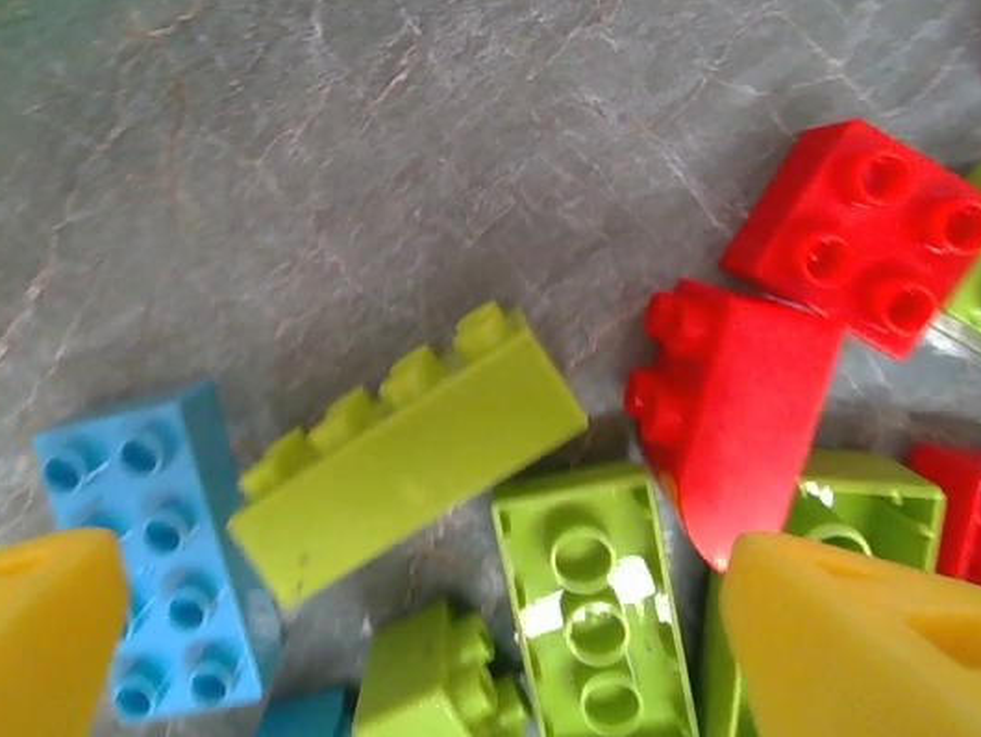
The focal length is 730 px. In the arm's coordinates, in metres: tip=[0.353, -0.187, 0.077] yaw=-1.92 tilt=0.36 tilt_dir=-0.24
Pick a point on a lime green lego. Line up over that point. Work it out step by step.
Lime green lego: pixel (456, 421)
Going straight down, the gripper lands at: (431, 479)
Error right in the image: about 0.005 m
Error up in the image: about 0.010 m
Image right, in the arm's axes = (cos(yaw), sin(yaw)) = (cos(-1.92), sin(-1.92)) = (-0.342, -0.940)
Image up, in the arm's axes = (-sin(yaw), cos(yaw)) = (0.940, -0.342)
Move = error right * image right + error up * image up = 0.005 * (-0.342, -0.940) + 0.010 * (0.940, -0.342) = (0.008, -0.008) m
Goal = tip + move = (0.353, -0.187) + (0.008, -0.008) = (0.361, -0.195) m
Length of the move = sqrt(0.008^2 + (-0.008)^2) = 0.011 m
Already lined up (within 0.02 m)? 0.011 < 0.02, so yes
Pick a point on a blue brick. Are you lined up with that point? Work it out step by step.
Blue brick: pixel (145, 469)
Going straight down, the gripper lands at: (431, 479)
Error right in the image: about -0.056 m
Error up in the image: about -0.002 m
Image right, in the arm's axes = (cos(yaw), sin(yaw)) = (cos(-1.92), sin(-1.92)) = (-0.342, -0.940)
Image up, in the arm's axes = (-sin(yaw), cos(yaw)) = (0.940, -0.342)
Move = error right * image right + error up * image up = -0.056 * (-0.342, -0.940) + (-0.002) * (0.940, -0.342) = (0.017, 0.053) m
Goal = tip + move = (0.353, -0.187) + (0.017, 0.053) = (0.370, -0.134) m
Length of the move = sqrt(0.017^2 + 0.053^2) = 0.056 m
Lined up (within 0.02 m)? 0.056 >= 0.02, so no
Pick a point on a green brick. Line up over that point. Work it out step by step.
Green brick: pixel (576, 532)
Going straight down, the gripper lands at: (431, 479)
Error right in the image: about 0.028 m
Error up in the image: about -0.018 m
Image right, in the arm's axes = (cos(yaw), sin(yaw)) = (cos(-1.92), sin(-1.92)) = (-0.342, -0.940)
Image up, in the arm's axes = (-sin(yaw), cos(yaw)) = (0.940, -0.342)
Move = error right * image right + error up * image up = 0.028 * (-0.342, -0.940) + (-0.018) * (0.940, -0.342) = (-0.026, -0.020) m
Goal = tip + move = (0.353, -0.187) + (-0.026, -0.020) = (0.327, -0.207) m
Length of the move = sqrt((-0.026)^2 + (-0.020)^2) = 0.033 m
Already lined up (within 0.02 m)? 0.033 >= 0.02, so no
